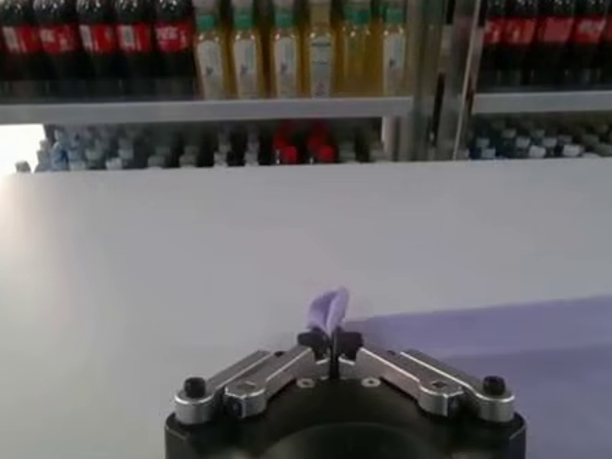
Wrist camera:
Depth comparison of the worktop near column 111, row 285 and the T-shirt near column 603, row 369: the farther is the worktop.
Subtracting the depth of point column 77, row 237 from that of point column 607, row 128 gives 87.4 cm.
The camera is separated from point column 229, row 324 by 24.7 cm.
The estimated distance from the T-shirt near column 603, row 369 to point column 388, row 206 is 18.3 cm.
As the crow flies, point column 77, row 237 to the worktop near column 111, row 285 is 6.9 cm.
Comparing point column 190, row 303 and point column 388, row 206, the more distant object is point column 388, row 206.
